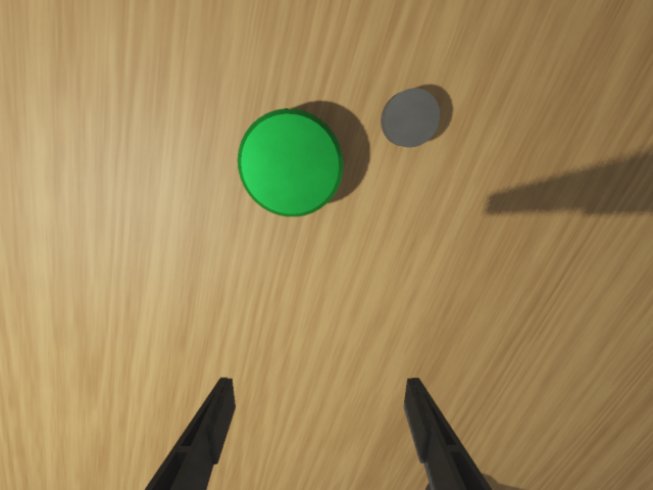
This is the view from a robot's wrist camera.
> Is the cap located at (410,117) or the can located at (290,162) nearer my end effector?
can
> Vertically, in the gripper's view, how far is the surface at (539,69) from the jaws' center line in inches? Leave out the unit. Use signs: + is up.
5.6
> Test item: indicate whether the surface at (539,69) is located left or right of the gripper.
right
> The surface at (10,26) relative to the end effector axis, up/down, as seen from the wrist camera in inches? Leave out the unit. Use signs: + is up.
6.7
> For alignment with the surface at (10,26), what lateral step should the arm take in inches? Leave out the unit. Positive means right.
-9.4
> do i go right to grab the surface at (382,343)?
yes
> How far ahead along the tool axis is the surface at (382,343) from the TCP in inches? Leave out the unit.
7.7
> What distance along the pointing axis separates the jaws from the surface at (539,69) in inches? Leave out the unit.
7.6
